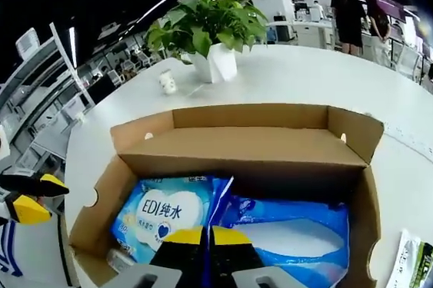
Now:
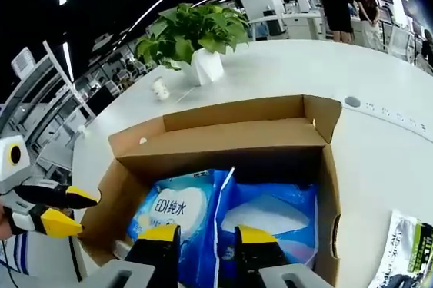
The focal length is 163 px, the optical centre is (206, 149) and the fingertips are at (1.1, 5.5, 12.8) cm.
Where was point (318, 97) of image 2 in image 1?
[351, 110]
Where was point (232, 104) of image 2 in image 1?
[252, 106]
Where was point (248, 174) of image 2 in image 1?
[266, 187]
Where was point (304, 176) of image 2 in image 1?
[335, 194]
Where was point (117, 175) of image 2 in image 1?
[118, 173]
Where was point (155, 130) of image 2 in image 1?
[163, 125]
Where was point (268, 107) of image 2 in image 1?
[291, 115]
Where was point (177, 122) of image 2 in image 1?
[187, 119]
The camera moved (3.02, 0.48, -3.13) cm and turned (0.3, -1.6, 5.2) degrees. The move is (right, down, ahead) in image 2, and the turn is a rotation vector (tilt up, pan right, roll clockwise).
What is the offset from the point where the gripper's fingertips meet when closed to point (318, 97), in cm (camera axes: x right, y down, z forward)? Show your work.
In image 1: (351, 110)
Lens distortion: too large to triangulate
Estimated depth ≈ 15.2 cm
Right of the camera ≈ 13.3 cm
Down from the camera ≈ -6.2 cm
Offset = (right, down, depth) − fingertips = (13.3, -6.2, 15.2) − (1.1, 5.5, 12.8) = (12.2, -11.7, 2.4) cm
Between the fingers? no
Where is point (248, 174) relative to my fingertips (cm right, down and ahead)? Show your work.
In image 1: (266, 187)
Lens distortion: too large to triangulate
Estimated depth ≈ 16.3 cm
Right of the camera ≈ 4.4 cm
Down from the camera ≈ 2.6 cm
Offset = (right, down, depth) − fingertips = (4.4, 2.6, 16.3) − (1.1, 5.5, 12.8) = (3.3, -2.9, 3.5) cm
Between the fingers? no
